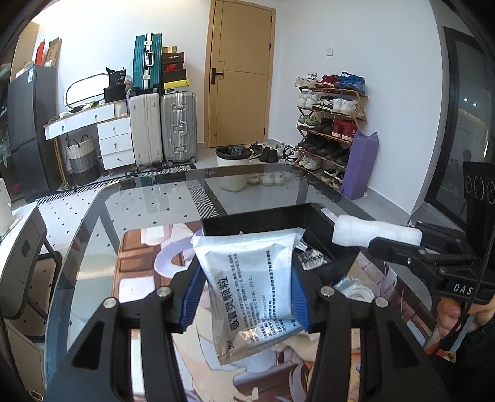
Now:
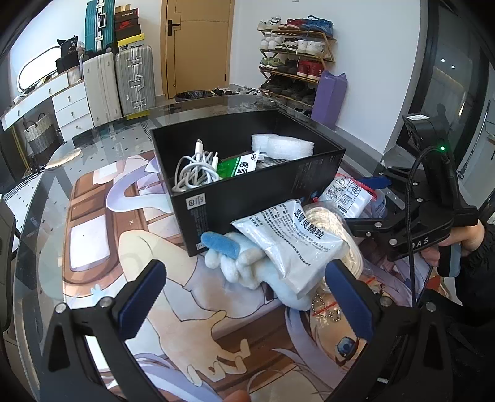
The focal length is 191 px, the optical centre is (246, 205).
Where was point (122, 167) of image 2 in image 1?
[169, 233]
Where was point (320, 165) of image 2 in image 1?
[336, 266]
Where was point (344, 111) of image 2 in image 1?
[376, 172]
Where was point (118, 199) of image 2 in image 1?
[166, 265]
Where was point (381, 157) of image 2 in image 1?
[409, 217]
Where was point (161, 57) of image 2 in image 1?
[204, 105]
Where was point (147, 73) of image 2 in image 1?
[190, 121]
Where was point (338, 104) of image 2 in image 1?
[370, 165]
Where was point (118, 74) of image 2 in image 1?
[163, 116]
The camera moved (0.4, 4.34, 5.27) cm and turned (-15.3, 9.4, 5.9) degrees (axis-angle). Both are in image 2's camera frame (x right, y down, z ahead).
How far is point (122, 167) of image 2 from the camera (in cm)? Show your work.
Match in image 1: (169, 233)
Lens distortion: too large to triangulate
Depth ≈ 24.4 cm
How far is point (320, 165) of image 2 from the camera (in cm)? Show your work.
Match in image 1: (336, 266)
Lens distortion: too large to triangulate
Depth ≈ 17.2 cm
